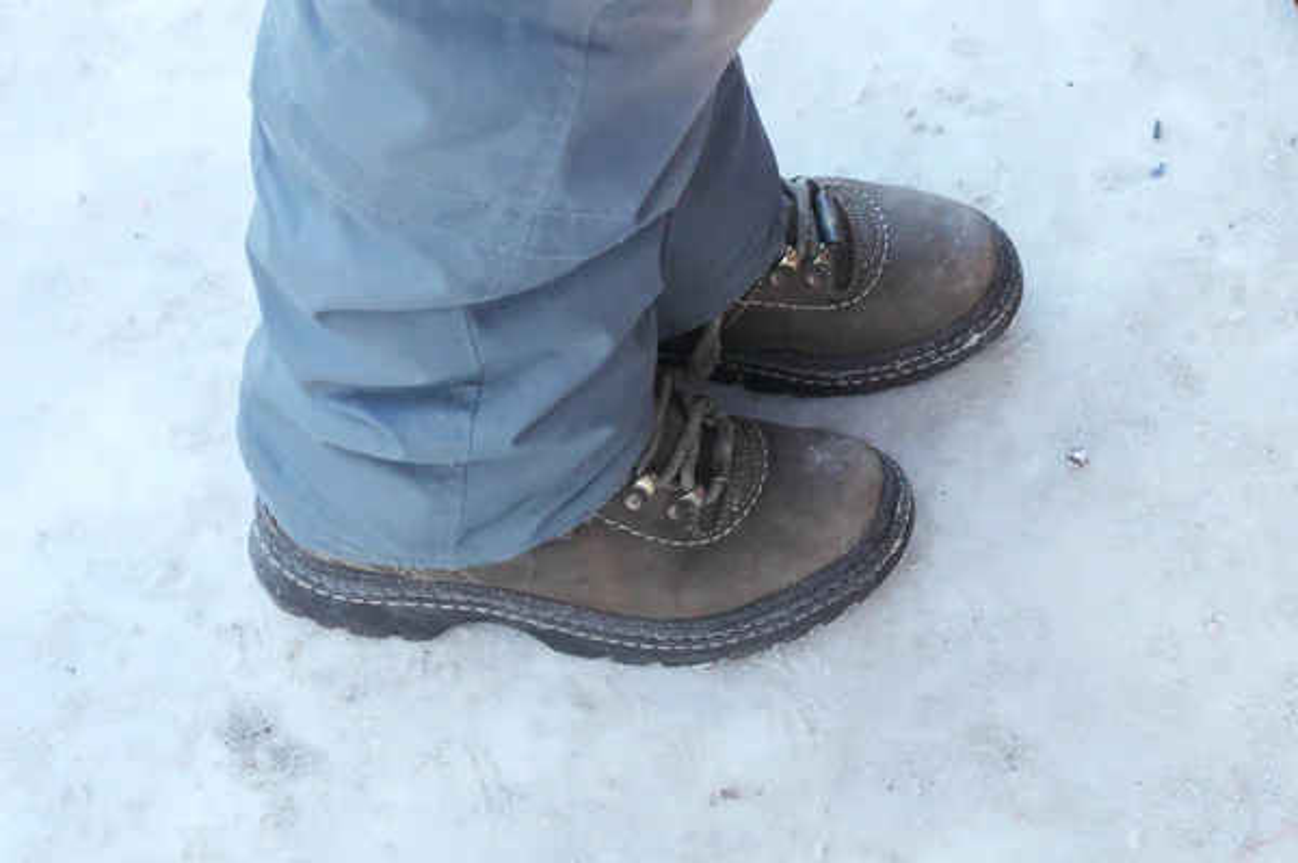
Going by longest dimension, the larger of the pair of boots and the boot sole at (580, 626) is the pair of boots.
The scene depth at the pant leg at (723, 215) is 95.1cm.
